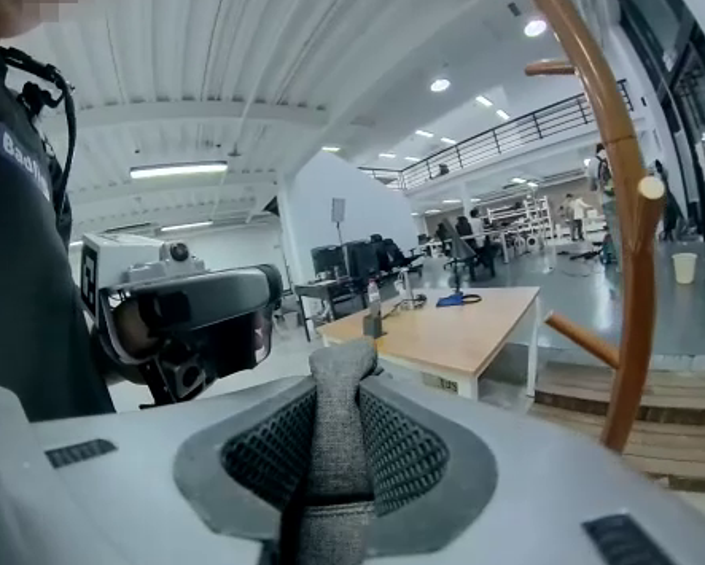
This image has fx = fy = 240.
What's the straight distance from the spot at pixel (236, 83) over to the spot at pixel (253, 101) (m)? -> roughly 0.361 meters
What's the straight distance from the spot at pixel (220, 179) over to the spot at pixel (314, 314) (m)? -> roughly 2.761 meters
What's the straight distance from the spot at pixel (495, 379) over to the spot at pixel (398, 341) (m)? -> roughly 1.207 meters
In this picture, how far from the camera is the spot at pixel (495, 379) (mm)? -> About 1700 millimeters from the camera.
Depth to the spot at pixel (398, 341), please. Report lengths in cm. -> I'd estimate 110.4 centimeters.
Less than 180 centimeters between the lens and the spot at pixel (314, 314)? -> no
